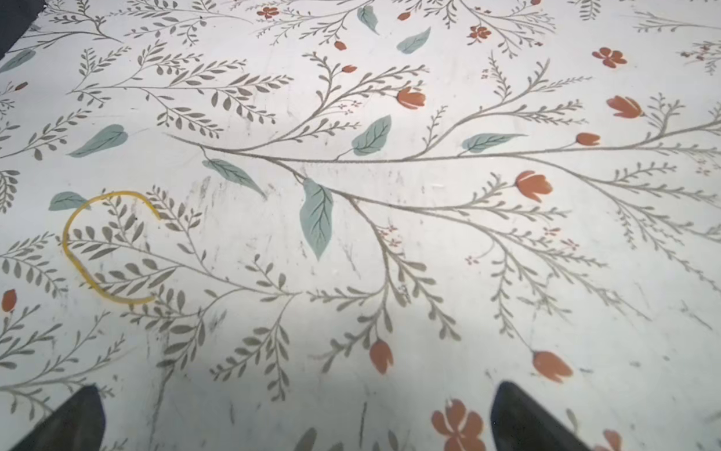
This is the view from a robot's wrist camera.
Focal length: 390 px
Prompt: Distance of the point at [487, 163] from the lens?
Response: Around 19.7 cm.

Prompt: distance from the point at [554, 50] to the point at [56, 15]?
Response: 35.4 cm or so.

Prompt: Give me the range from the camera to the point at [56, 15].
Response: Approximately 25.7 cm.

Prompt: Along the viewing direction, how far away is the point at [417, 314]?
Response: Depth: 15.8 cm.

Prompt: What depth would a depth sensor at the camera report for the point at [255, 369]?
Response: Depth: 14.3 cm.

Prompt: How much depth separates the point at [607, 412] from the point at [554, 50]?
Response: About 9.8 cm.

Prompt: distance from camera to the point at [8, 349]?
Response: That's 13.8 cm.

